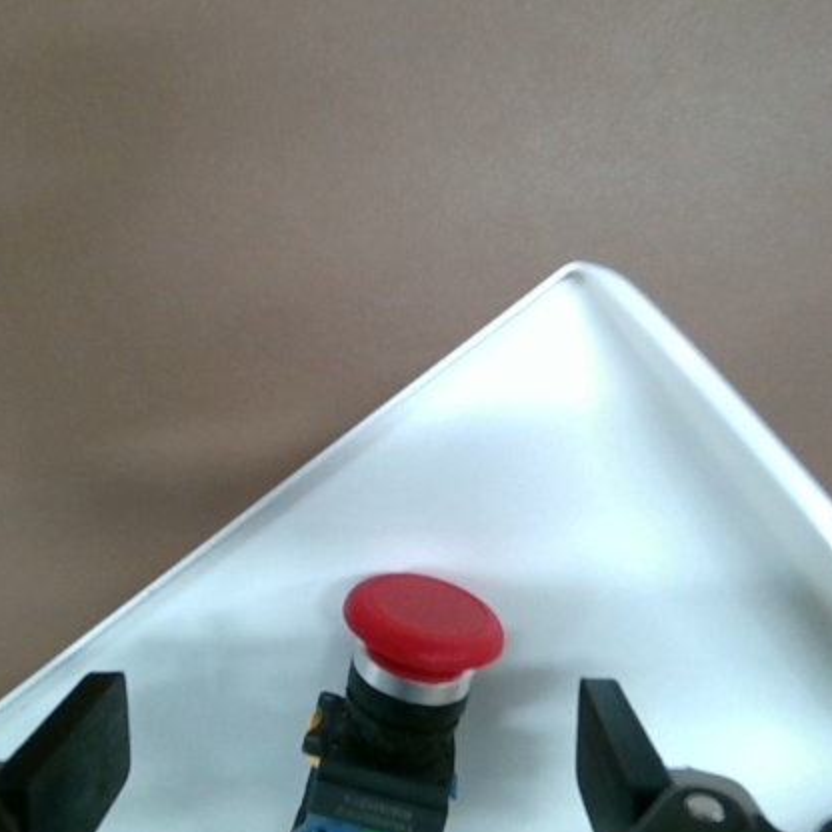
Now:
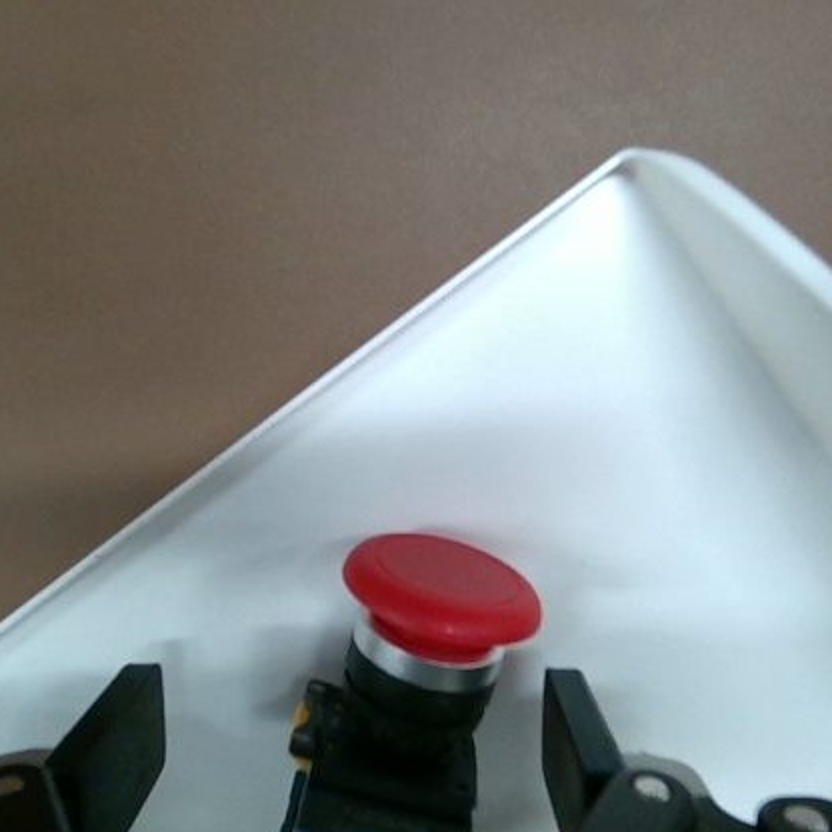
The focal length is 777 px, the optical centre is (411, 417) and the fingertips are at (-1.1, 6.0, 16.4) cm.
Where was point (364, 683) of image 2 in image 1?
[361, 698]
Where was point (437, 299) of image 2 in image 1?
[422, 383]
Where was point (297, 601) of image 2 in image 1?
[311, 626]
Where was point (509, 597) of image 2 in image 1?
[477, 629]
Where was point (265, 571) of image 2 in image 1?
[286, 599]
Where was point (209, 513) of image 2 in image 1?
[239, 554]
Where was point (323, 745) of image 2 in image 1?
[329, 745]
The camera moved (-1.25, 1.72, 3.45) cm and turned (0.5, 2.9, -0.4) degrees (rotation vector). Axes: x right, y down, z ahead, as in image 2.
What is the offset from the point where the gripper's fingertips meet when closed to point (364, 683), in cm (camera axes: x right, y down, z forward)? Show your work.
In image 1: (361, 698)
Lens distortion: small
With the camera's turn undone = (361, 698) rotated by (-0.5, -2.9, 0.4) degrees = (319, 707)
Parallax in x = 319 − 364 = -45 px
Pixels from centre = 319 − 411 = -92 px
Depth = (focal length × move right − pixels from centre × move ahead) ÷ parallax = (777 × (-1.25) − (-92) × 3.45) ÷ (-45) = (-971.25 − (-317.4)) ÷ (-45) = -653.85 ÷ (-45) = 14.5 cm
Right of the camera = (x − centre x) × depth ÷ focal length = (364 − 411) × 14.5 ÷ 777 = -0.9 cm
Down from the camera = (y − centre y) × depth ÷ focal length = (683 − 417) × 14.5 ÷ 777 = 5.0 cm
From the fingertips = (right, down, depth) − fingertips = (-0.9, 5.0, 14.5) − (-1.1, 6.0, 16.4) = (0.2, -1.0, -1.9) cm
Would closing now pinch that exact spot? maybe
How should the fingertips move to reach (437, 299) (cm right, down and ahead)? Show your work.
In image 1: (422, 383)
Lens distortion: small
With the camera's turn undone = (422, 383) rotated by (-0.5, -2.9, 0.4) degrees = (383, 390)
Parallax in y = 390 − 299 = 91 px
Pixels from centre = 390 − 417 = -27 px
Depth = (focal length × move down − pixels from centre × move ahead) ÷ parallax = (777 × 1.72 − (-27) × 3.45) ÷ 91 = (1336.44 − (-93.15)) ÷ 91 = 1429.59 ÷ 91 = 15.7 cm
Right of the camera = (x − centre x) × depth ÷ focal length = (437 − 411) × 15.7 ÷ 777 = 0.5 cm
Down from the camera = (y − centre y) × depth ÷ focal length = (299 − 417) × 15.7 ÷ 777 = -2.4 cm
From the fingertips = (right, down, depth) − fingertips = (0.5, -2.4, 15.7) − (-1.1, 6.0, 16.4) = (1.6, -8.4, -0.7) cm
Would closing now pinch that exact spot? no
